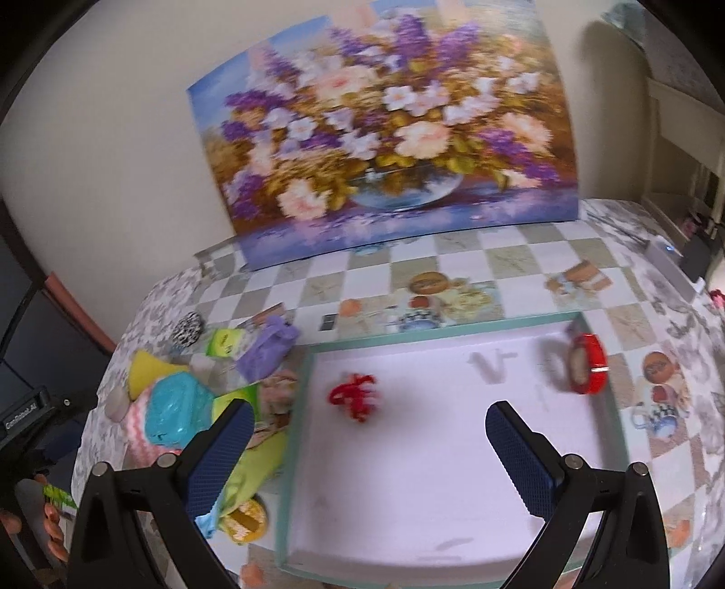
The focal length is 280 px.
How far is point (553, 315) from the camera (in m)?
0.23
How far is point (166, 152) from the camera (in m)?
0.41
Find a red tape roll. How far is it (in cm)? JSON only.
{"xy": [587, 369], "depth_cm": 17.7}
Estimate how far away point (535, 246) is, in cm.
32.9
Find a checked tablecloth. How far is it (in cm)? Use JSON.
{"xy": [498, 261], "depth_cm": 33.3}
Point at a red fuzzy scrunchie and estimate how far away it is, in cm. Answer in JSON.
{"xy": [355, 398], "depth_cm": 24.9}
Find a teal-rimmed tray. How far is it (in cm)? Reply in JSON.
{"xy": [297, 435], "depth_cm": 24.4}
